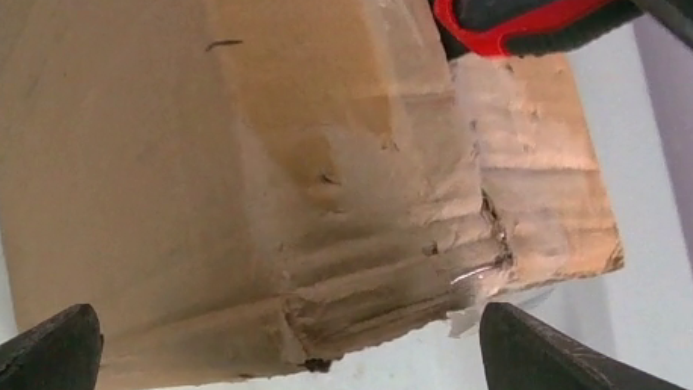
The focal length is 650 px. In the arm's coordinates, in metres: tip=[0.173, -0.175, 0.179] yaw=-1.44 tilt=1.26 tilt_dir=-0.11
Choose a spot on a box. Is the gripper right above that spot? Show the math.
Box: at (283, 186)
Spot straight below the gripper: (289, 319)
Offset right in the picture: about -0.020 m
Offset up in the picture: about 0.020 m
Picture right, in the arm's axes = (cos(yaw), sin(yaw)) = (cos(-1.44), sin(-1.44)) = (0.130, -0.991)
Picture up, in the arm's axes = (-sin(yaw), cos(yaw)) = (0.991, 0.130)
Move = offset right * picture right + offset up * picture up = -0.020 * (0.130, -0.991) + 0.020 * (0.991, 0.130) = (0.017, 0.022) m
Target = tip + move = (0.173, -0.175) + (0.017, 0.022) = (0.190, -0.153) m
Length of the move = sqrt(0.017^2 + 0.022^2) = 0.028 m
Lined up (within 0.02 m)? 0.028 >= 0.02, so no
